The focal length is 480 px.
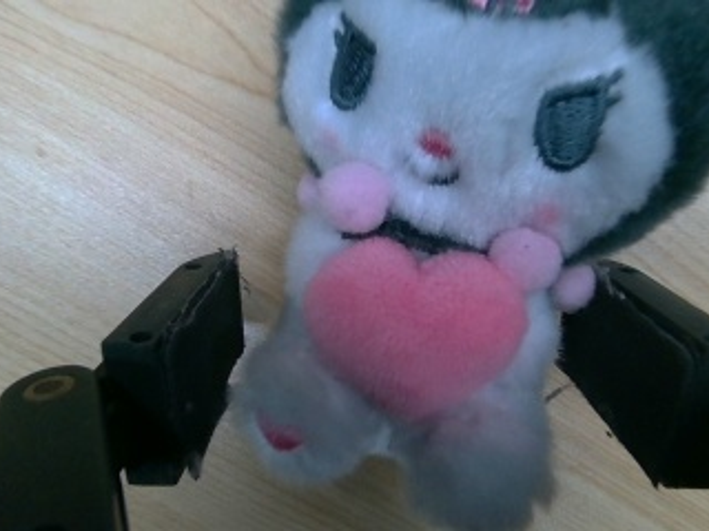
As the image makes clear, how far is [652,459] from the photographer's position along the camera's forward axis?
7.1 centimetres

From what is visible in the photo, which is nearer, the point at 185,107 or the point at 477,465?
the point at 477,465

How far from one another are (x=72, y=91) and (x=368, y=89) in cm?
7.8

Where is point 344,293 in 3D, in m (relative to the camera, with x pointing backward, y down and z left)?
(-0.070, 0.004, 0.001)

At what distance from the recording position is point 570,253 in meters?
0.066

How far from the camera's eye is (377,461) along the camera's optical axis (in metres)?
0.120

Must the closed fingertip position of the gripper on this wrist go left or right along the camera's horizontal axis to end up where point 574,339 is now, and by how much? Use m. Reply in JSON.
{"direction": "right", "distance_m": 0.031}

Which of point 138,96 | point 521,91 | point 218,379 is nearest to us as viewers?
point 521,91

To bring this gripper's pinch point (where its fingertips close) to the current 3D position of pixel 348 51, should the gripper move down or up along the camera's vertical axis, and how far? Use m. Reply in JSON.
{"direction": "up", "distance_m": 0.036}

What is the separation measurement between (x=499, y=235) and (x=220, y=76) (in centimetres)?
7.4

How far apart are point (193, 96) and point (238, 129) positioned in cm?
1.2

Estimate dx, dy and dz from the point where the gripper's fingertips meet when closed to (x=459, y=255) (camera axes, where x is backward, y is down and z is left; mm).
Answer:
(42, -8, -5)

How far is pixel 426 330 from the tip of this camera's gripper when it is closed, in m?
0.045

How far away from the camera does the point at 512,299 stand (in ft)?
0.224

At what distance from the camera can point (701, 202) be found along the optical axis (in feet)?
0.360

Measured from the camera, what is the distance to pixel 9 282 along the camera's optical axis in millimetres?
114

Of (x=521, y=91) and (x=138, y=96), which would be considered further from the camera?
(x=138, y=96)

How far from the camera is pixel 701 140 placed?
0.059 m

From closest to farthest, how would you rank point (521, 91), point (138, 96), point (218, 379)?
point (521, 91)
point (218, 379)
point (138, 96)

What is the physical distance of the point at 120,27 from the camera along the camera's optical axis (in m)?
0.105

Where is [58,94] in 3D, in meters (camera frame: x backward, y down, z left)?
(-0.108, -0.038, 0.066)

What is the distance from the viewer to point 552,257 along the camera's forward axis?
0.224ft

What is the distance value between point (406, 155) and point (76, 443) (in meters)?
0.054

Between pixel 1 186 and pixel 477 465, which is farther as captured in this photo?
pixel 1 186

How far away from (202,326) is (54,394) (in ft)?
0.072

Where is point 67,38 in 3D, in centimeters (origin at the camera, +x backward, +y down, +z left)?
(-10.6, -5.0, 6.3)

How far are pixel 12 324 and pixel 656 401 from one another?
13.5 cm
